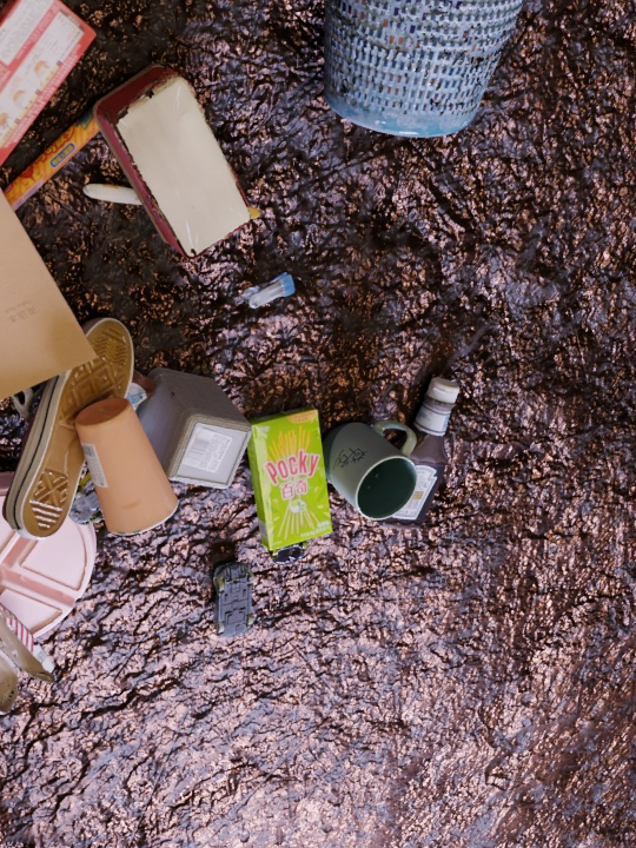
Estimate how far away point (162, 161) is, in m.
0.98
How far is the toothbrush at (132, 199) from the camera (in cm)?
109.1
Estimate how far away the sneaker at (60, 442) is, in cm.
111.2
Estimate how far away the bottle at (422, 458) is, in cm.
134.5
